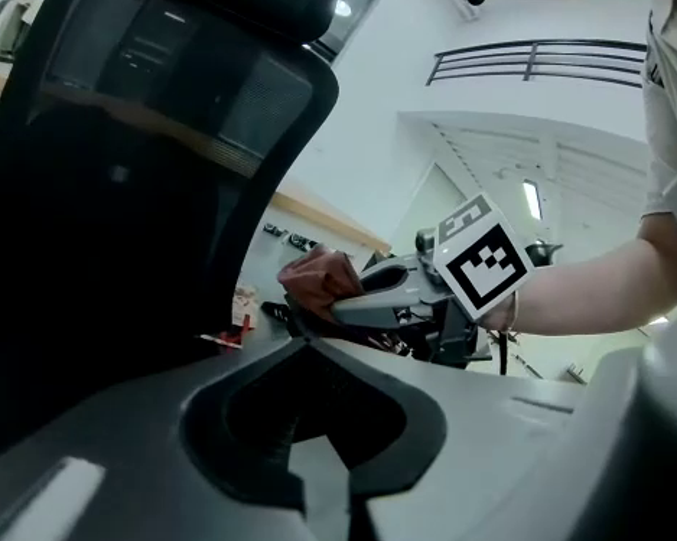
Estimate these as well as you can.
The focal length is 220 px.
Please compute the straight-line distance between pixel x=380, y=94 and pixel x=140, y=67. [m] I'd say 3.237 metres.
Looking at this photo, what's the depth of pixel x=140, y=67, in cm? The depth is 13.2 centimetres.
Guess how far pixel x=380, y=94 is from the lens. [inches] Depth: 95.0 inches.
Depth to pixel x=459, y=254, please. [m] About 0.156 metres.
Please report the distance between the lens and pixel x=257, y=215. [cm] Depth: 30.9 centimetres.
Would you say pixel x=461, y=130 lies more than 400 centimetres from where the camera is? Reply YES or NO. NO
